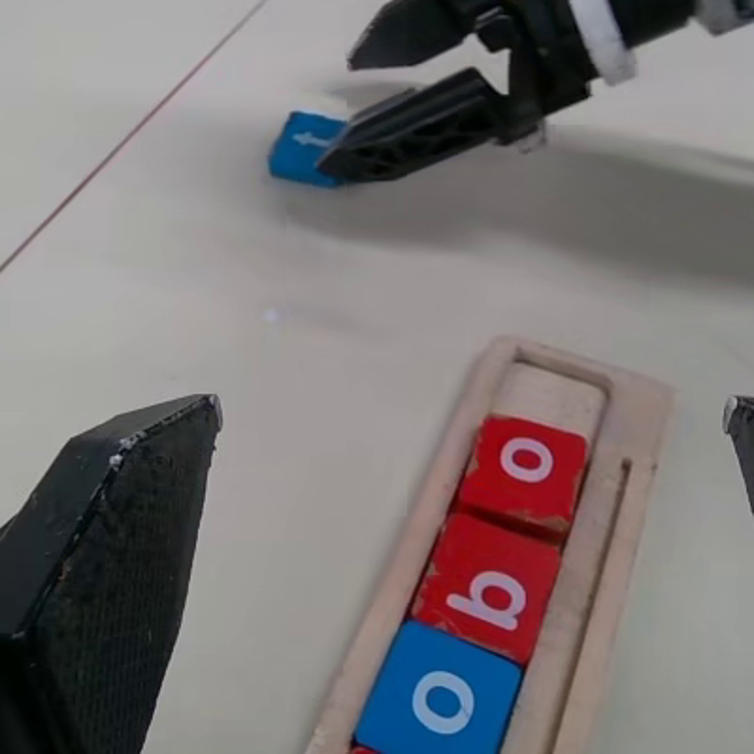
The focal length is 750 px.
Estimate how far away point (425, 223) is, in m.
0.277
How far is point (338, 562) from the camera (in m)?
0.201
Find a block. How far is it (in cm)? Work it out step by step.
Location: (438, 705)
Edge pixels: (378, 680), (502, 735)
Size in the image = √((502 - 378)² + (735 - 680)²) = 136 px
Physical size ≈ 3.1 cm
Distance from the camera = focal length × physical size / size in the image = 750 × 3.1 / 136 = 17.1 cm
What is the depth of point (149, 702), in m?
0.078
